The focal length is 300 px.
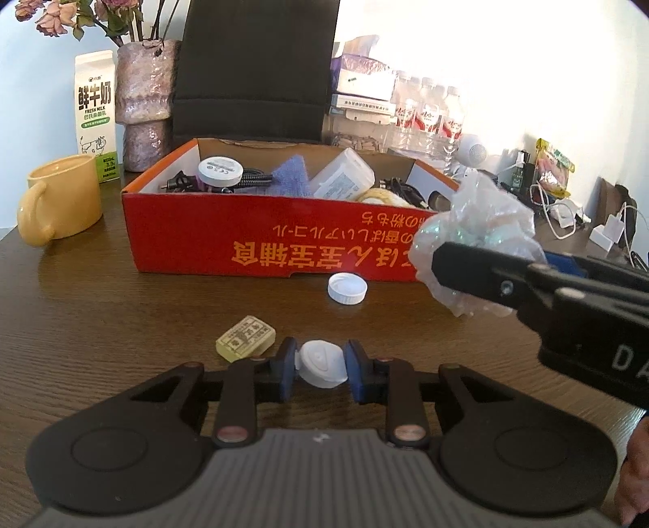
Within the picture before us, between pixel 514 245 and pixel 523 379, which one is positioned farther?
pixel 523 379

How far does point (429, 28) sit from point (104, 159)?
2.271 ft

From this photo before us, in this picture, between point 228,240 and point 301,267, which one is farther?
point 301,267

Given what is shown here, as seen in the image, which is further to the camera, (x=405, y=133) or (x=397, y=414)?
(x=405, y=133)

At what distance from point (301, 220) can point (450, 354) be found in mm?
142

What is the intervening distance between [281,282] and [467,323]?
0.513 ft

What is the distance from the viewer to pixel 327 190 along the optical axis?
0.271m

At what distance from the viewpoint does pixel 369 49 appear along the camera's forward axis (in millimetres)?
395

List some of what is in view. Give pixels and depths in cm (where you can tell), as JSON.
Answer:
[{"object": "small yellow wrapped block", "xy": [246, 343], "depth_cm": 16.7}, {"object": "red cardboard box", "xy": [260, 240], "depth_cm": 21.9}, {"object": "small white rounded plastic lid", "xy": [321, 362], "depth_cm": 13.5}, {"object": "yellow ceramic mug", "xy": [61, 199]}, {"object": "dark wooden bench", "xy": [102, 309], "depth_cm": 18.1}, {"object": "white round bottle cap", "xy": [347, 288], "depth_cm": 23.0}]

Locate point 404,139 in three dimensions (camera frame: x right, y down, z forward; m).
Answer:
(0.168, -0.269, 0.563)

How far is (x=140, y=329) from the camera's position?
0.575 feet

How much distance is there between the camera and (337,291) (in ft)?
0.742

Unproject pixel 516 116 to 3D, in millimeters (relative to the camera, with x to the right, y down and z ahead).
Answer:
(518, -409, 605)

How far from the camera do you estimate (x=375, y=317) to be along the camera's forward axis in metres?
0.220

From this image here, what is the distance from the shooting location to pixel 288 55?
0.394m

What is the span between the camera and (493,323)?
0.229 meters

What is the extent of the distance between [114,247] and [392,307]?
0.882ft

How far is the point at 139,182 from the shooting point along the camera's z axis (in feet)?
0.671
